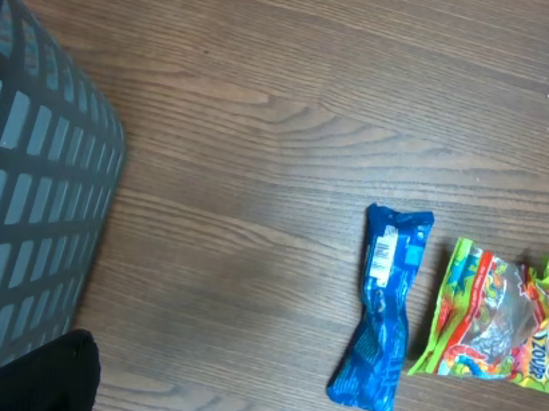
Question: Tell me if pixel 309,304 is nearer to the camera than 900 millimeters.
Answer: Yes.

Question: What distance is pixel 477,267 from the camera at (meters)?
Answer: Approx. 0.358 meters.

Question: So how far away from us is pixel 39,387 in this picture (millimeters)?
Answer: Approx. 82 millimeters.

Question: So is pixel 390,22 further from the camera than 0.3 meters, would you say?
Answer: Yes.

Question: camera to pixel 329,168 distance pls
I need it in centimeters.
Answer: Approx. 41.4 centimeters.

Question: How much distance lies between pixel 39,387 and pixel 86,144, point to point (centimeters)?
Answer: Approx. 25.5 centimeters.

